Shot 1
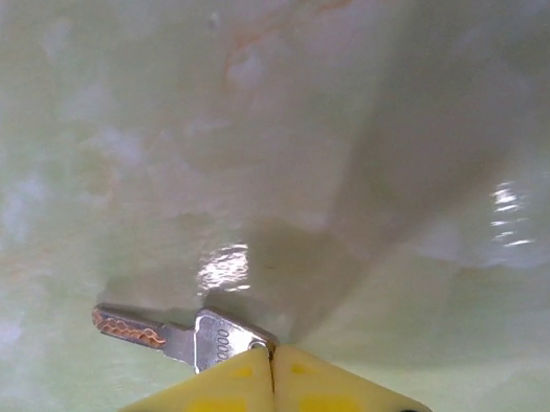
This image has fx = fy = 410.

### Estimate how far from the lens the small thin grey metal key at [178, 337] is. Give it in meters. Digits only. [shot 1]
0.104

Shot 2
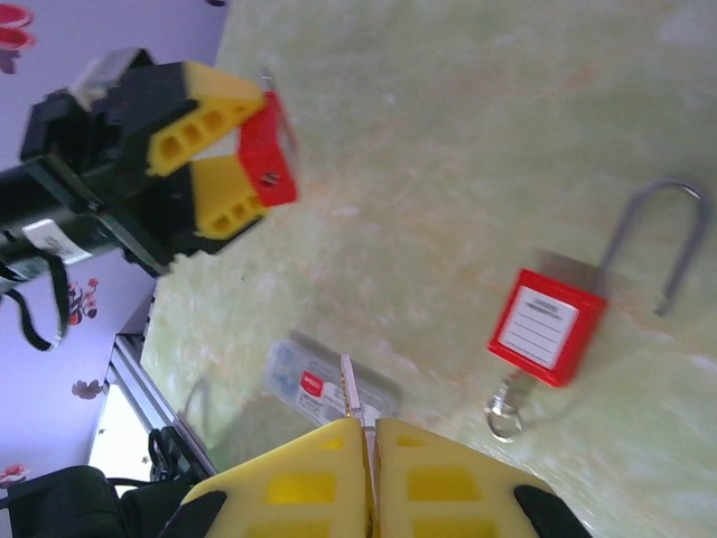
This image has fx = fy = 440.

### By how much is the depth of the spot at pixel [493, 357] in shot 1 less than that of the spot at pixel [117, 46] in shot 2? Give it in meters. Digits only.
0.442

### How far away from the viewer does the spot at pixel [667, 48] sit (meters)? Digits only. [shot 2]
0.198

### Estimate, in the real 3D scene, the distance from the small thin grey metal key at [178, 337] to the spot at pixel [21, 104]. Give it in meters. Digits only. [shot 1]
0.066

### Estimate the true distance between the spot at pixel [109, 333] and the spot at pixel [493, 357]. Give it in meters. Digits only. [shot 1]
0.096

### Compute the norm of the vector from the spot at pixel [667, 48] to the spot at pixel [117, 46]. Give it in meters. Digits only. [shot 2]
0.579

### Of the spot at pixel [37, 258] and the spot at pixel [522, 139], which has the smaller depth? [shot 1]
spot at pixel [522, 139]

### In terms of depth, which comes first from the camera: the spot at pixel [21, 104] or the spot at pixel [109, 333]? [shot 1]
spot at pixel [21, 104]

